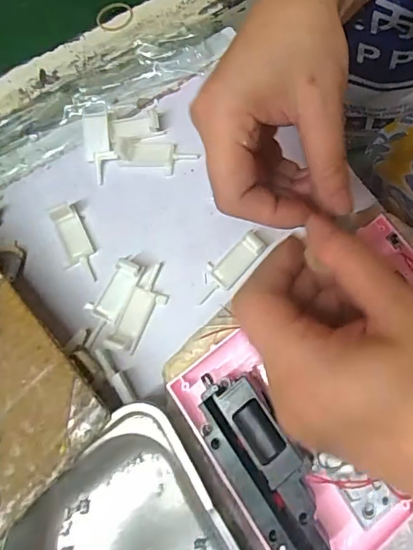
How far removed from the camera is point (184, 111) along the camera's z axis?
358 millimetres

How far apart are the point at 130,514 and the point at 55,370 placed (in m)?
0.093

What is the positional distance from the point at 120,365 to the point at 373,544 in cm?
17.9

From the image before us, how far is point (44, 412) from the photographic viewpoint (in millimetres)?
292

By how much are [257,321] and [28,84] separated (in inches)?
11.71

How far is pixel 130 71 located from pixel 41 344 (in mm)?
210

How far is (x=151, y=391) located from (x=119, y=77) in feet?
0.769

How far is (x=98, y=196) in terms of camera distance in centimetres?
36.0

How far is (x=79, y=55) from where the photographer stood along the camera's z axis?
0.366 m

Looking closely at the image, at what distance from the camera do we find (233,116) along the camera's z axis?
188mm

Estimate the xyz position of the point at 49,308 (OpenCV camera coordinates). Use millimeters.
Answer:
(-99, 12, 350)

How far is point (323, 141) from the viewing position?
0.199m

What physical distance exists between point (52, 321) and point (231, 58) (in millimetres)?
225

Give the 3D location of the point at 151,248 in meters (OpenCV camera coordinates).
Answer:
(-0.035, -0.027, 0.345)

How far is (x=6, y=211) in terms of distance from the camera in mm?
371

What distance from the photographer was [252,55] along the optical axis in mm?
181

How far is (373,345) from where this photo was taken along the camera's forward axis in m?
0.168

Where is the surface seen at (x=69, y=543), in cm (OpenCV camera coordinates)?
(-6.8, 13.7, 32.0)
